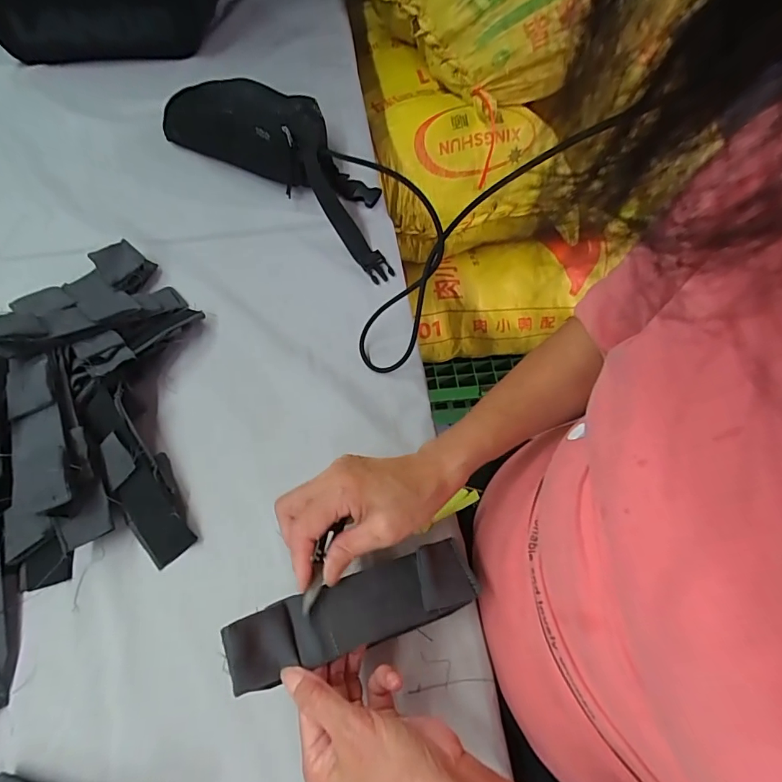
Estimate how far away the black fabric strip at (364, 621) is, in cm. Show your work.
Endpoints: (227, 664), (468, 565)
Actual span ≈ 18.2 cm
Span in pixels = √((468 - 227)² + (664 - 565)²) = 261 px
Focal length ≈ 450 px
Depth = focal length · actual span / span in pixels = 450 · 18.2 / 261 = 31.4 cm
